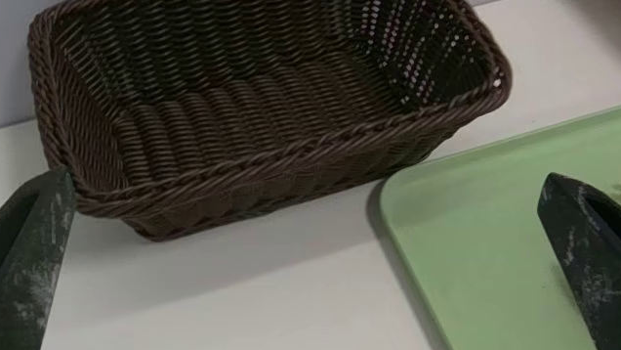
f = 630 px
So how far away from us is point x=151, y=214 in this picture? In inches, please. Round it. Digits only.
15
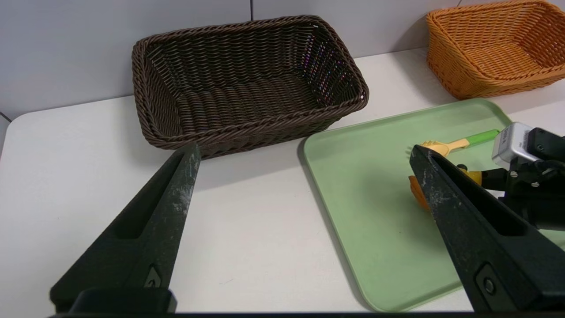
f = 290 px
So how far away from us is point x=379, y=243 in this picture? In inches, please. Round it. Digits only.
15
